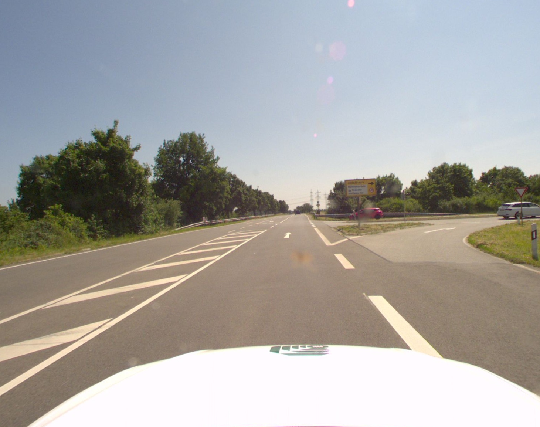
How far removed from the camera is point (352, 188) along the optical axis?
85.8 feet

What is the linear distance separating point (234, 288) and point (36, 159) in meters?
47.3

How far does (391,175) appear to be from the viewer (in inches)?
2953

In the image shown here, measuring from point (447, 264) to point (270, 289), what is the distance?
16.8 ft

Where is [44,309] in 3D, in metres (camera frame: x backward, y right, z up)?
(-6.09, -3.63, -1.52)

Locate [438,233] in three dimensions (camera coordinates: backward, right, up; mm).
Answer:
(-19576, 9495, -1105)

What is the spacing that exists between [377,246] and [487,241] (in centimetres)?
449

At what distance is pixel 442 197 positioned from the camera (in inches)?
2594

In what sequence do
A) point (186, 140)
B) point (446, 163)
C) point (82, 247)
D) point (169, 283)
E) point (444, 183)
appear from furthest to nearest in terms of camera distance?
point (446, 163), point (444, 183), point (186, 140), point (82, 247), point (169, 283)

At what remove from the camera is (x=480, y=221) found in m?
29.2

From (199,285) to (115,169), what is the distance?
23.2 meters

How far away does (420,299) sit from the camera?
19.2 ft

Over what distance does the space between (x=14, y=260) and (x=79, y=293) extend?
917 centimetres

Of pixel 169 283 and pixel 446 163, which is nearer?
pixel 169 283

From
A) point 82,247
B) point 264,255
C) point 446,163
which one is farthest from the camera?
point 446,163

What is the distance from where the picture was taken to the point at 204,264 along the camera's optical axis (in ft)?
35.5

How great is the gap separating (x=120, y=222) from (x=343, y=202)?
172 ft

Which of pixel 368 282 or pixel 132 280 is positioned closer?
pixel 368 282

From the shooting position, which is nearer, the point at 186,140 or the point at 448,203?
the point at 186,140

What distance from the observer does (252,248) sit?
1487 cm

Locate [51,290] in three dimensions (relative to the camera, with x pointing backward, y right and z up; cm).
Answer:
(-773, -447, -155)

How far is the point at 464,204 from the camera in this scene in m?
61.2

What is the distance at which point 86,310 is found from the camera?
5.97 meters
